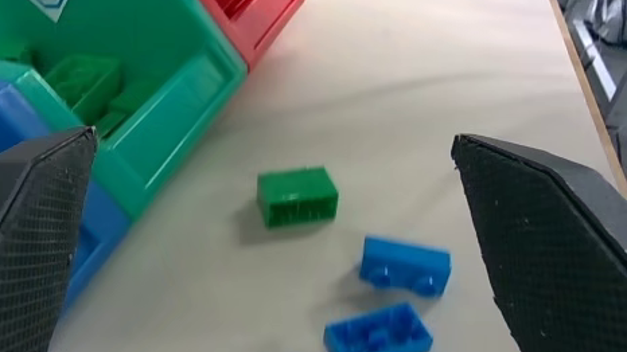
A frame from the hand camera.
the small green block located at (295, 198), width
about 2.3 cm
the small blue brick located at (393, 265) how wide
about 1.7 cm
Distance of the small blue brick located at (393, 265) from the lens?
about 20.5 cm
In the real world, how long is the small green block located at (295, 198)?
about 3.4 cm
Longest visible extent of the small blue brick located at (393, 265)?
about 3.2 cm
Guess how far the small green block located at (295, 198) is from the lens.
about 23.2 cm
